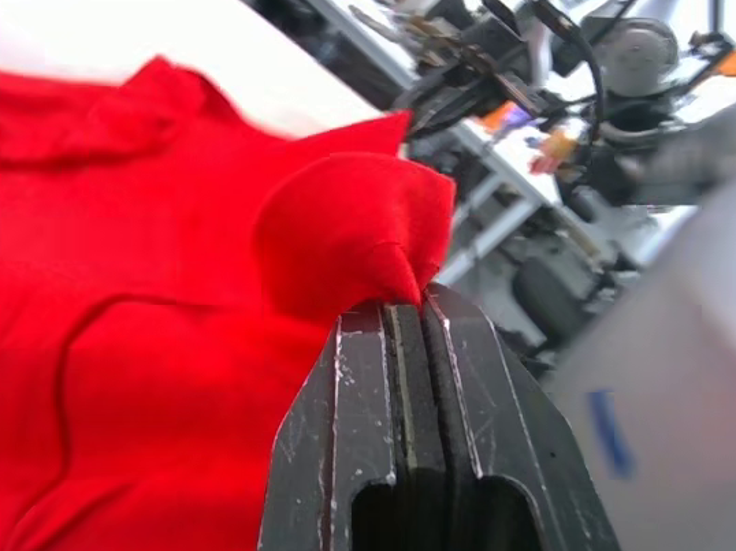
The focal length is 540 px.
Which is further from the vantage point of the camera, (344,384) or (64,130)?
(64,130)

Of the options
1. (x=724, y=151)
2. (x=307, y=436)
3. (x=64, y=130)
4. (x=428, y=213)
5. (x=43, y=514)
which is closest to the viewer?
(x=307, y=436)

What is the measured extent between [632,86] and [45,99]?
375 millimetres

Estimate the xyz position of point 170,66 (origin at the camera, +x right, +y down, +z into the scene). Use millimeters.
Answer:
(-148, -156, 397)

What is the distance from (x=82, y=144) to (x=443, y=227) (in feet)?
0.80

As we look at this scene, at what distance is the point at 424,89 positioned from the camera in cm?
39.1

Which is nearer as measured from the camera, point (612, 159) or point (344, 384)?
point (344, 384)

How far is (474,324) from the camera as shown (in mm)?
72

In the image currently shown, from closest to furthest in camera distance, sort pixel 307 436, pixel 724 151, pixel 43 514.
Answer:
1. pixel 307 436
2. pixel 43 514
3. pixel 724 151

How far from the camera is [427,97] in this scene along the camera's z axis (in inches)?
15.22

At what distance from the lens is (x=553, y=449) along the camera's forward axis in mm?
59

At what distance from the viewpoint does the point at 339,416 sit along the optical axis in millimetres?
61

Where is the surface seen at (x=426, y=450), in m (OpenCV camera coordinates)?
(0.006, 0.019, 0.060)

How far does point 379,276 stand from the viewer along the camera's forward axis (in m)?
0.08

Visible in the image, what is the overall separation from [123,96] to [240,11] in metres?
0.38

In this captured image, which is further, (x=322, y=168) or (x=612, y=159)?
(x=612, y=159)

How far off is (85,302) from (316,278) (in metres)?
0.14

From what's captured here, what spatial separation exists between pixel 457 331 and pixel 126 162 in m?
0.28

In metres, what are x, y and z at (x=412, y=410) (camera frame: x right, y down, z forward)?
(0.005, 0.016, 0.064)

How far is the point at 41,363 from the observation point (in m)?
0.17

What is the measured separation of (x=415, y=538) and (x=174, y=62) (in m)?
0.46

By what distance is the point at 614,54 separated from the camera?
0.38 meters

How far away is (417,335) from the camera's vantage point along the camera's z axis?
0.07 m
